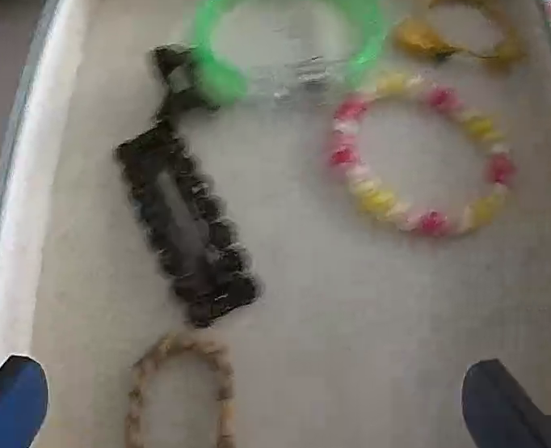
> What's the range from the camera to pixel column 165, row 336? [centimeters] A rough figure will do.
17 centimeters
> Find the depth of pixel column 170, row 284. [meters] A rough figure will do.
0.18 meters
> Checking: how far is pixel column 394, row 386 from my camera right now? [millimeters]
162 millimeters
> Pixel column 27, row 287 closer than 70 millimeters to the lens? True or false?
false
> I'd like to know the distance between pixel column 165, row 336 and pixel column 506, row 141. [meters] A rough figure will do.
0.15 meters
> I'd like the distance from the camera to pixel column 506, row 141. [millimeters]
186 millimeters
